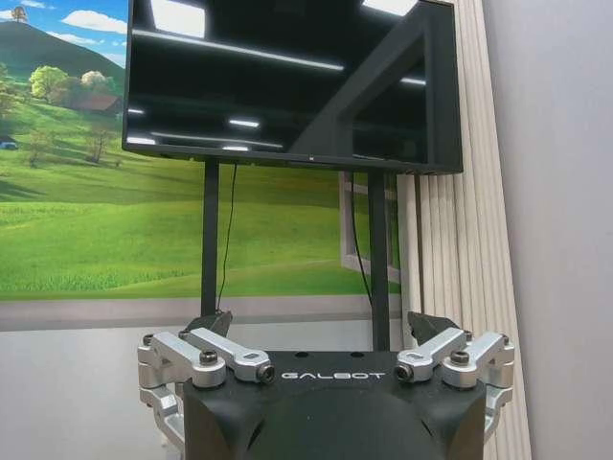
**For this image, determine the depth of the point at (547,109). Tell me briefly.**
The range from the camera to the point at (547,109) is 1124mm.

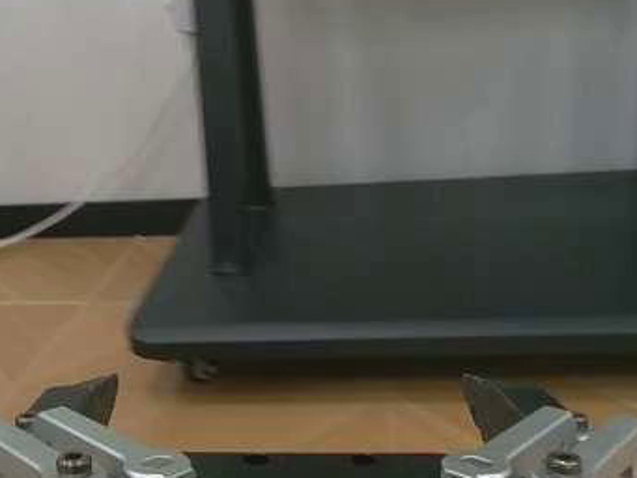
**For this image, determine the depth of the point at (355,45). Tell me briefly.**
The range from the camera to the point at (355,45) is 1000mm.

